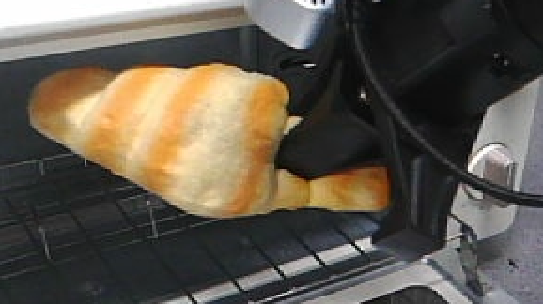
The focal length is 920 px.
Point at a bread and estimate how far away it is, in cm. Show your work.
Pixel: (196, 134)
Opposite edges: (206, 66), (210, 216)
Size in pixels = √((210 - 206)² + (216 - 66)²) = 150 px
Actual size ≈ 6.4 cm
Depth = focal length × actual size / size in pixels = 920 × 6.4 / 150 = 39.3 cm
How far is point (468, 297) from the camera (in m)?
0.52
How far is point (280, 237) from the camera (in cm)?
52.8
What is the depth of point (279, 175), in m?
0.40
